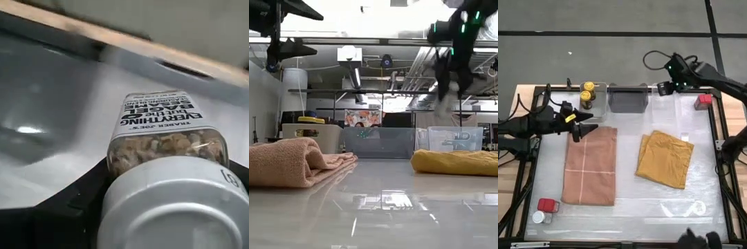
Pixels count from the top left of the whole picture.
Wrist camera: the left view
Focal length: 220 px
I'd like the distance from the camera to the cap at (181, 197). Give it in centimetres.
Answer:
About 5.7 centimetres
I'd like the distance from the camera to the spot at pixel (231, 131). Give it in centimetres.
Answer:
About 26.1 centimetres
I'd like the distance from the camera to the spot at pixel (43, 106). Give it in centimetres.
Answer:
About 29.7 centimetres
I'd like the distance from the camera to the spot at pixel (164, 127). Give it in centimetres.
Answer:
About 8.4 centimetres
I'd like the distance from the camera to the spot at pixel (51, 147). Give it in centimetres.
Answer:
About 29.2 centimetres
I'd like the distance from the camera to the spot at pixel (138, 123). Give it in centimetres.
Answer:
About 9.1 centimetres
